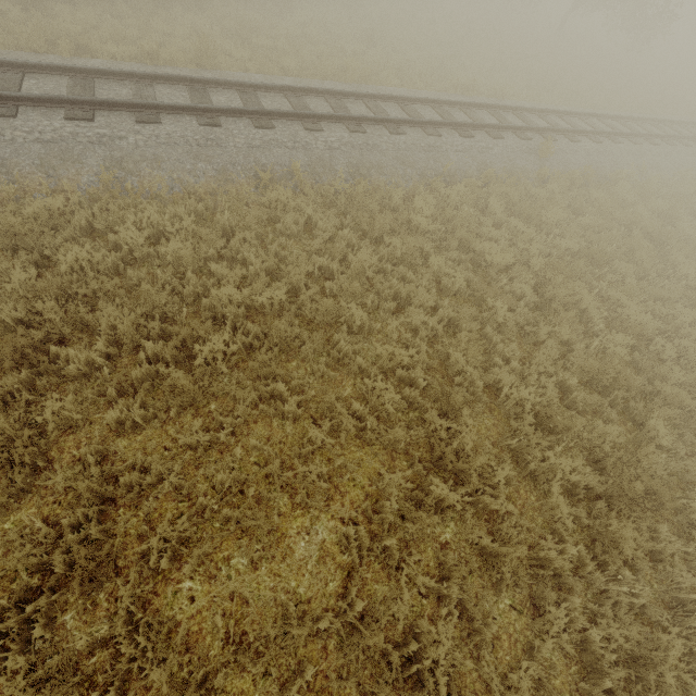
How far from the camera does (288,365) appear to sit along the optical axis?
5.43m

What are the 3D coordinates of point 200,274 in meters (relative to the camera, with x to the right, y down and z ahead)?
(-2.60, -1.30, 6.14)

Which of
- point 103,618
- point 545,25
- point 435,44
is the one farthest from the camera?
point 545,25

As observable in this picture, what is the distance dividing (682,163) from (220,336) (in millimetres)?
19299

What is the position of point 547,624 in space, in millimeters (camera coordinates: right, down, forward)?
(2177, 3020, 3797)

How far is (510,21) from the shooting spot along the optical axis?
25.6 m

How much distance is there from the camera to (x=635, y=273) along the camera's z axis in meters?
8.67

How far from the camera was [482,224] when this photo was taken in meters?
8.79

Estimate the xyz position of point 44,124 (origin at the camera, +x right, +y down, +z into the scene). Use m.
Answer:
(-5.75, -4.23, 6.59)

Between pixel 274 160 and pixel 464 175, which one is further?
pixel 464 175

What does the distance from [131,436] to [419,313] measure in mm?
4803

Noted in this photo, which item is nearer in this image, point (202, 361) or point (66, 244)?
point (202, 361)

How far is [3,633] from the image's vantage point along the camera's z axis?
122 inches

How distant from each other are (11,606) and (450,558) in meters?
4.35

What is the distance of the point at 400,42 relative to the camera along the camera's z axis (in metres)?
15.7

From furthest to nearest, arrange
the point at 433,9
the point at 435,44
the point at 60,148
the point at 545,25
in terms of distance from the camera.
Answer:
the point at 545,25 → the point at 433,9 → the point at 435,44 → the point at 60,148

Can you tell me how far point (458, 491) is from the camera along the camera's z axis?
4.56m

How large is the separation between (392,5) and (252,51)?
1357cm

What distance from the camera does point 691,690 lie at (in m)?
3.76

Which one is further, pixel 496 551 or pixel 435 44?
pixel 435 44

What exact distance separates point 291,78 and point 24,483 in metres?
12.2

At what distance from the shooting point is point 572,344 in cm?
687

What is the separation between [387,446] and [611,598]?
127 inches
